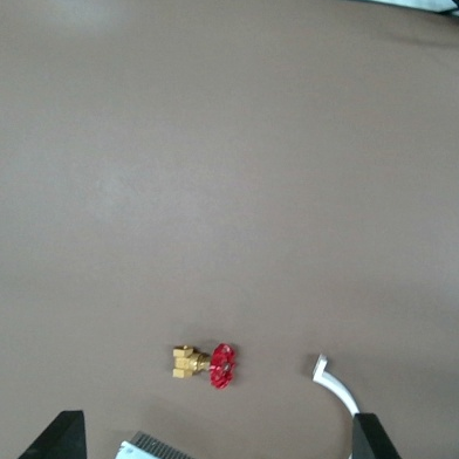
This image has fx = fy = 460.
How far does the hand need to go straight ahead to be even with the red valve at 224,355? (Unit: m) Leave out the unit.
0.35
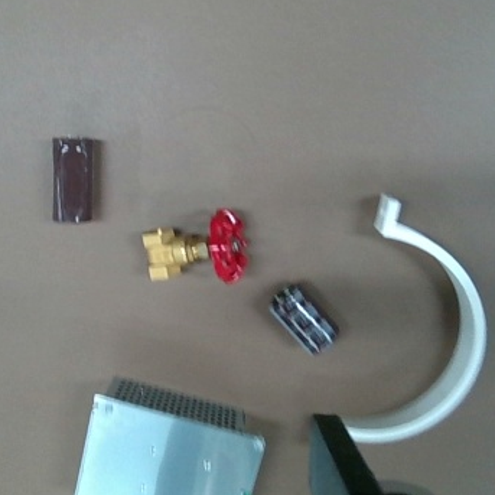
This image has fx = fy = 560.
How far does the hand need to go straight ahead to be even with the dark brown cylindrical electrolytic capacitor? (Unit: m) Leave out the unit.
0.25
